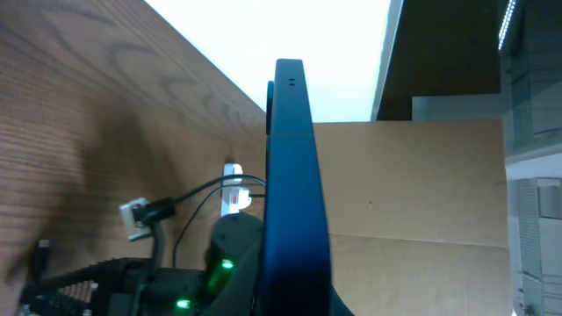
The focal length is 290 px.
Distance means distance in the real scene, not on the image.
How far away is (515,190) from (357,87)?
9.668 feet

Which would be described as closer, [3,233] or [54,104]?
[3,233]

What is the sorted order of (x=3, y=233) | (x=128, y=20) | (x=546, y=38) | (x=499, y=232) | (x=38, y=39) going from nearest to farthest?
(x=3, y=233), (x=38, y=39), (x=128, y=20), (x=499, y=232), (x=546, y=38)

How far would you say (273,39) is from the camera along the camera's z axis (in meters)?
0.53

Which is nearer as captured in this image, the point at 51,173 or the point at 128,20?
the point at 51,173

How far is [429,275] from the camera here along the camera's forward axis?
2.922 ft

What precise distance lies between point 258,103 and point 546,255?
9.740 feet

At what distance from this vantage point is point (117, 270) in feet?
0.83

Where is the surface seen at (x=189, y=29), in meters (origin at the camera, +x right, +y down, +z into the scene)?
(-0.166, -0.228, 0.501)

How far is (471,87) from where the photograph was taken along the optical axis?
93.7cm

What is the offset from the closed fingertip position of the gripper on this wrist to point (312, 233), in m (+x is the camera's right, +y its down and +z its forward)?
(0.007, -0.017, -0.033)

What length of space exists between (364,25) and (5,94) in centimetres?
49.1

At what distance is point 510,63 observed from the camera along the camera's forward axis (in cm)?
283.0

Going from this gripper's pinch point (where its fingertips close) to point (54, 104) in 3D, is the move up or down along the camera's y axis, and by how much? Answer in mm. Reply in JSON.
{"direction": "up", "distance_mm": 90}

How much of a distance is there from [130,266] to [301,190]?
26.9 centimetres

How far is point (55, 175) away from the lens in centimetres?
30.1

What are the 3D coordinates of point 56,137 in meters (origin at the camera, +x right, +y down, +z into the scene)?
(-0.241, -0.022, 0.301)

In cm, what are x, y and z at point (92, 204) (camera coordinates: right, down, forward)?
(-23.3, 5.6, 34.5)

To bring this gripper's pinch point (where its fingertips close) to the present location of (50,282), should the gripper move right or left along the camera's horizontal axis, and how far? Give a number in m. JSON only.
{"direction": "left", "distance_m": 0.212}

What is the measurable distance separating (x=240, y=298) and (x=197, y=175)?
1.773 feet

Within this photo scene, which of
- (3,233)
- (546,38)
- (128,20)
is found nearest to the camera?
(3,233)

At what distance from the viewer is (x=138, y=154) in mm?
416

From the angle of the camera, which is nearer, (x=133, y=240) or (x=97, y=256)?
(x=133, y=240)

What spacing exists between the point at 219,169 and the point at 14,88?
1.408 ft

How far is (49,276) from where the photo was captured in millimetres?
296

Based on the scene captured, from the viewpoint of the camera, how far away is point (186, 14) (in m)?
0.46

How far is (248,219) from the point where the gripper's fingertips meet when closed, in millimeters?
189
